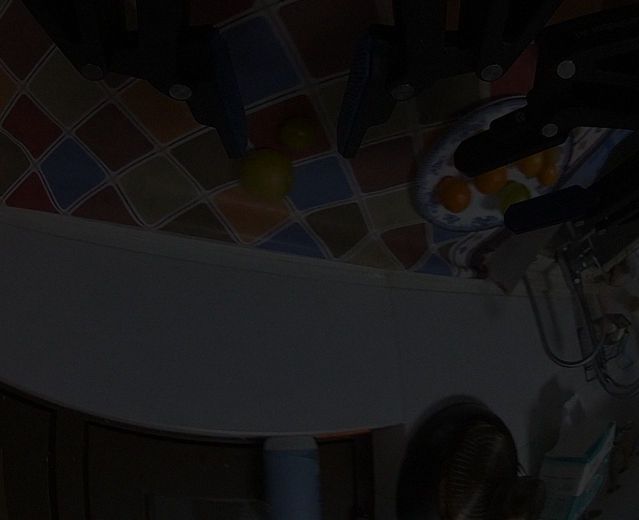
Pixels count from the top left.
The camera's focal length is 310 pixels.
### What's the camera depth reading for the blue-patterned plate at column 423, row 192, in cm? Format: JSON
{"estimate_cm": 32.3}

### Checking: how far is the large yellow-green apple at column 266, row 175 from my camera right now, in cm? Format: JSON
{"estimate_cm": 25.3}

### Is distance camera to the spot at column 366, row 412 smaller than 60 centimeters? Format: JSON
{"estimate": true}

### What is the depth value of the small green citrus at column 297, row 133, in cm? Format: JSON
{"estimate_cm": 23.6}

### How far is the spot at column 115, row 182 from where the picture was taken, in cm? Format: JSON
{"estimate_cm": 27.2}

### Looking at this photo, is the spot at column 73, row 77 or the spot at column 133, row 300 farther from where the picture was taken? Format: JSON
{"estimate": "spot at column 133, row 300"}

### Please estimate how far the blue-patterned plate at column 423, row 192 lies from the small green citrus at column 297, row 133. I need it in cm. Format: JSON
{"estimate_cm": 16.3}

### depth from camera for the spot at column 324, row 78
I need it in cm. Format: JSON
{"estimate_cm": 21.2}

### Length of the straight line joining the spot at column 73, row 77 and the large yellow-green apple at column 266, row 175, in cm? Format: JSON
{"estimate_cm": 20.5}

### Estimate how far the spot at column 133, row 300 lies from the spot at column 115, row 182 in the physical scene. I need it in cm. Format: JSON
{"estimate_cm": 13.1}

